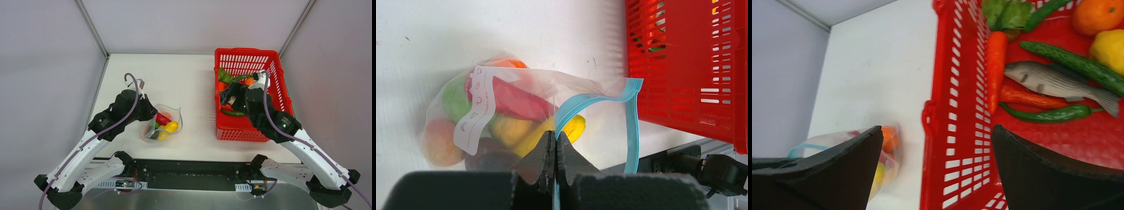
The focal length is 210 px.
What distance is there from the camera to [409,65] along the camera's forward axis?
0.993 ft

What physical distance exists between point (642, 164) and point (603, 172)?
0.114 meters

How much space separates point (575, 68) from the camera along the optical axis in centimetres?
40.7

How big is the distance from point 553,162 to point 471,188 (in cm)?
7.5

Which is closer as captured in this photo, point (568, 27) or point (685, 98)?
point (685, 98)

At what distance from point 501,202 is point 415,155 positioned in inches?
14.03

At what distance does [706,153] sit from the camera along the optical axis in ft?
1.897

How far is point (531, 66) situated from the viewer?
1.227ft

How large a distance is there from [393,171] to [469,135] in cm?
17.9

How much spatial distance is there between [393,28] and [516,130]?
0.258 meters

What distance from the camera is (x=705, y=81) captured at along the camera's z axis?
0.272 metres

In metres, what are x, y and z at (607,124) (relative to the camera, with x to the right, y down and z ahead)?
(0.107, 0.044, 0.442)

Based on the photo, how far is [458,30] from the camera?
0.329 meters

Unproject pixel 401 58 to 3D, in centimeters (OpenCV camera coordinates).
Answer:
(-23.9, -6.9, 29.9)

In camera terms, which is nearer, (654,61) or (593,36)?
(654,61)

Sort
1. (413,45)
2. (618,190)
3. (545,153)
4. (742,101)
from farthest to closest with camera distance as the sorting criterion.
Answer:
(413,45)
(742,101)
(545,153)
(618,190)

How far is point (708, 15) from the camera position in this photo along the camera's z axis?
10.28 inches

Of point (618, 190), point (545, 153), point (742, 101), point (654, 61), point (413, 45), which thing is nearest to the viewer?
point (618, 190)

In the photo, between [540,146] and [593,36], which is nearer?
[540,146]

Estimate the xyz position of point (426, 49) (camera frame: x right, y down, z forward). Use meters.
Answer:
(-0.209, -0.087, 0.311)

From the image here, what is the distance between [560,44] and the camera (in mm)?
395

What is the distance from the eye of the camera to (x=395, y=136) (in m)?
0.294

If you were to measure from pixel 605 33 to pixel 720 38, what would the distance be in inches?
8.81
